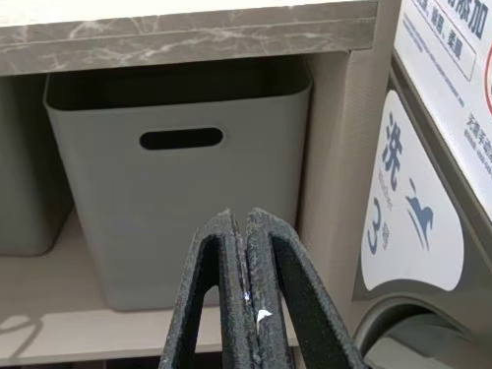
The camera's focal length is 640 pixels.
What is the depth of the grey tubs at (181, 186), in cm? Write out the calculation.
True span ≈ 23.4 cm
Edge pixels: (72, 195), (302, 177)
Apparent span = √((302 − 72)² + (195 − 177)²) = 231 px
Depth = focal length × true span / apparent span = 640 × 23.4 / 231 = 64.8 cm
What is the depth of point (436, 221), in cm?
30.7
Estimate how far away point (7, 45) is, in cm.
43.8
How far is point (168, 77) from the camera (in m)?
0.669
